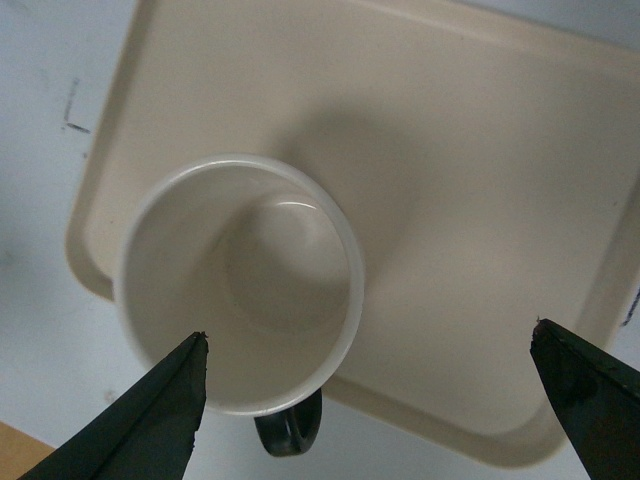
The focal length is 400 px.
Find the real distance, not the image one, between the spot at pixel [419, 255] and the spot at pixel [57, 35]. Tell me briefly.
I'd say 267 mm.
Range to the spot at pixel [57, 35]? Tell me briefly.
254 mm from the camera.
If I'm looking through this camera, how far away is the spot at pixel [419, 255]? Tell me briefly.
Maybe 219 mm.
